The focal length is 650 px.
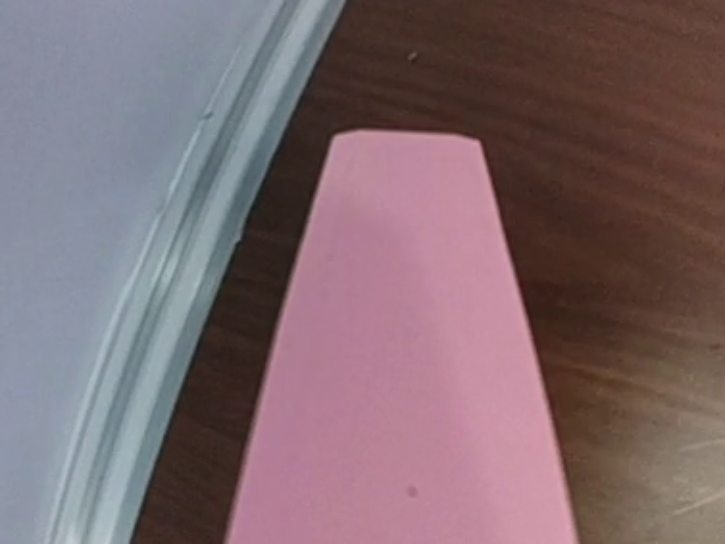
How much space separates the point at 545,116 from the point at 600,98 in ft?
0.068

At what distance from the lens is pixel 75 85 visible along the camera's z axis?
0.612ft

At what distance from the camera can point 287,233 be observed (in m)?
0.222

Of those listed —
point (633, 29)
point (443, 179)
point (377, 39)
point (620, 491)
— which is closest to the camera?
point (443, 179)

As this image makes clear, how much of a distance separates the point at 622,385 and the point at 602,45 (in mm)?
119

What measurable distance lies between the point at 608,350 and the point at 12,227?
0.622 ft

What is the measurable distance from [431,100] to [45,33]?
0.130m

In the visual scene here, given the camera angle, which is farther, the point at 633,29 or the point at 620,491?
the point at 633,29

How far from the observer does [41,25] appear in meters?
0.169

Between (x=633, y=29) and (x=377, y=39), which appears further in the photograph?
(x=377, y=39)

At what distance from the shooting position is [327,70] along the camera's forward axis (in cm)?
23.3

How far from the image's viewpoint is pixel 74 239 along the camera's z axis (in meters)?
0.204

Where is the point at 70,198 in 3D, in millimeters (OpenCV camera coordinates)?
(-96, -25, 198)

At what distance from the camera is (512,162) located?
0.209 m

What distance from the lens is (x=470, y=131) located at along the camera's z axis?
0.214 meters

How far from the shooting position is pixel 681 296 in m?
0.186

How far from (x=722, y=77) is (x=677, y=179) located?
0.045m

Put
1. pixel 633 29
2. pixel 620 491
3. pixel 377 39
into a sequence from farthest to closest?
1. pixel 377 39
2. pixel 633 29
3. pixel 620 491

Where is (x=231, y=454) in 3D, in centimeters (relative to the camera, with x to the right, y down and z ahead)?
(-4.5, 6.1, 21.0)

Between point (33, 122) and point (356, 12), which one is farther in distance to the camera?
point (356, 12)

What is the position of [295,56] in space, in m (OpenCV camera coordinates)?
(-0.026, -0.082, 0.237)

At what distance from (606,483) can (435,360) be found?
14.2 cm

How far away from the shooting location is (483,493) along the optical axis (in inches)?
2.05
